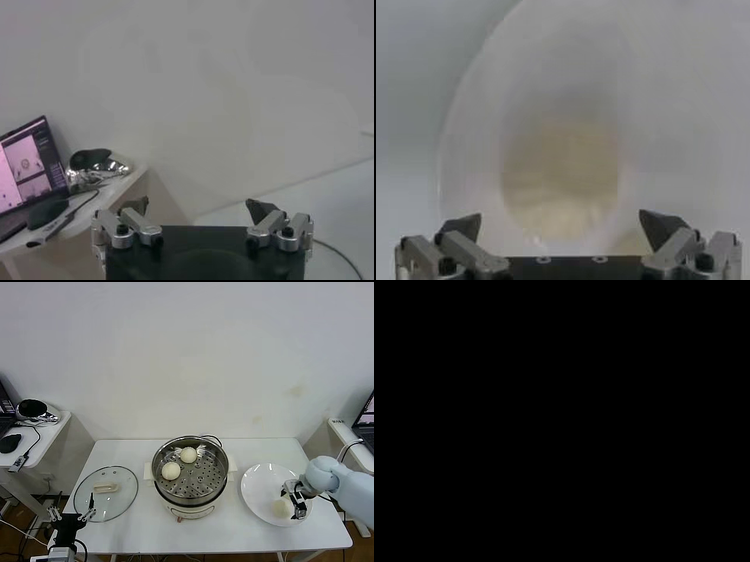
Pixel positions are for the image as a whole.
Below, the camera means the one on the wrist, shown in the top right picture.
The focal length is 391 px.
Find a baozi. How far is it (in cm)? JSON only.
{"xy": [559, 173], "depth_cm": 27.2}
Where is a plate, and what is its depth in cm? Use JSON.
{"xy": [731, 84], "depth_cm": 27.9}
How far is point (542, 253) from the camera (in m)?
0.28
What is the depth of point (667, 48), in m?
0.27
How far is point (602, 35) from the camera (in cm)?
26.0
